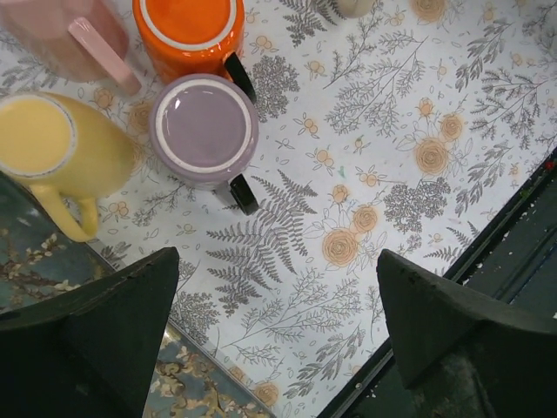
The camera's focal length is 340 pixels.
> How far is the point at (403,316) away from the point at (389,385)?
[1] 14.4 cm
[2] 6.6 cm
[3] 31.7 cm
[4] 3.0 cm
3
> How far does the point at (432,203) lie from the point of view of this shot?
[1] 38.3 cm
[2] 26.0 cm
1
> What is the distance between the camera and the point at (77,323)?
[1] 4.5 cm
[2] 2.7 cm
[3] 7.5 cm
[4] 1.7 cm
3
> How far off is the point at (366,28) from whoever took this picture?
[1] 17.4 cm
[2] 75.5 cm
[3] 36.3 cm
3
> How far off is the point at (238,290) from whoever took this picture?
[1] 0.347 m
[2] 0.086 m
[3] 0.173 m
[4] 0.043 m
1
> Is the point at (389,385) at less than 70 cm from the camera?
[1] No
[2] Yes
2
